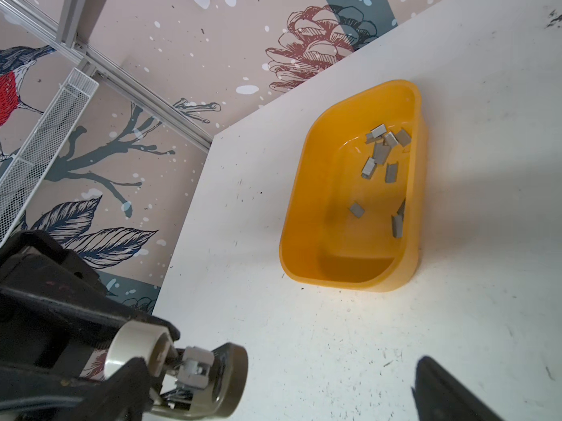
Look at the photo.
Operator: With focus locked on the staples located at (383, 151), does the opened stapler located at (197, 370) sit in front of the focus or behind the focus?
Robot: in front of the focus
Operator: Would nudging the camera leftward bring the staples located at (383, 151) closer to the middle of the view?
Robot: no
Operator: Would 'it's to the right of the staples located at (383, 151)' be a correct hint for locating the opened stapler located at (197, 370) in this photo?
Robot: no
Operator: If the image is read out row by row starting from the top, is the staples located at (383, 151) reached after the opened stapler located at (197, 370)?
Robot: no
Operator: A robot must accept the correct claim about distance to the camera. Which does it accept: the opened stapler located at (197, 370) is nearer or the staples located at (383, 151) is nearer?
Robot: the opened stapler is nearer
